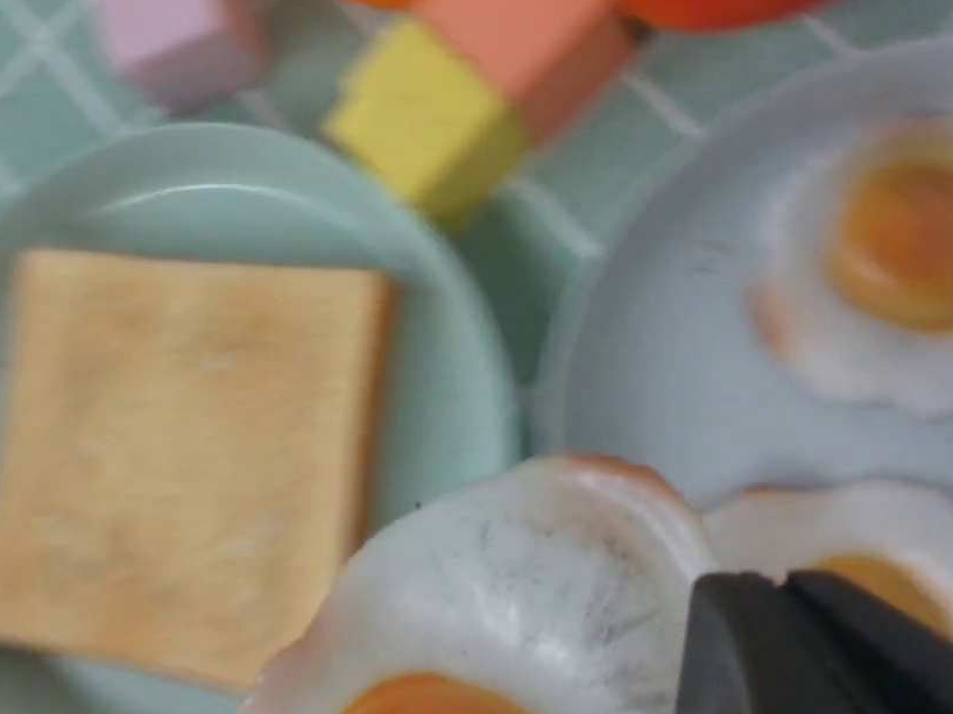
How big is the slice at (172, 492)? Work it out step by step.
True span ≈ 11.2 cm
Edges: (140, 665), (215, 263)
Span in pixels = √((215 − 140)² + (665 − 263)²) = 409 px
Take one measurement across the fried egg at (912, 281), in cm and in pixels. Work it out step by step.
True span ≈ 7.0 cm
Edges: (912, 121), (912, 412)
Span in pixels = 412 − 121 = 291 px
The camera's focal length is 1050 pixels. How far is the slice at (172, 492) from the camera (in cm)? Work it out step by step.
Depth = focal length × true span ÷ span in pixels = 1050 × 11.2 ÷ 409 = 28.8 cm
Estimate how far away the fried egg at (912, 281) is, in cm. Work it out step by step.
Depth = focal length × true span ÷ span in pixels = 1050 × 7.0 ÷ 291 = 25.3 cm
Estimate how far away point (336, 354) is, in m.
0.280
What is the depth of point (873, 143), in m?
0.257
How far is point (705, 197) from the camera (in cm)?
26.7
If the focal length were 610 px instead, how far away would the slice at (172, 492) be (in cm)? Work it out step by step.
Depth = focal length × true span ÷ span in pixels = 610 × 11.2 ÷ 409 = 16.7 cm
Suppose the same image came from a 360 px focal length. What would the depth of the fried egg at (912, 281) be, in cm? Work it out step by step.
Depth = focal length × true span ÷ span in pixels = 360 × 7.0 ÷ 291 = 8.7 cm
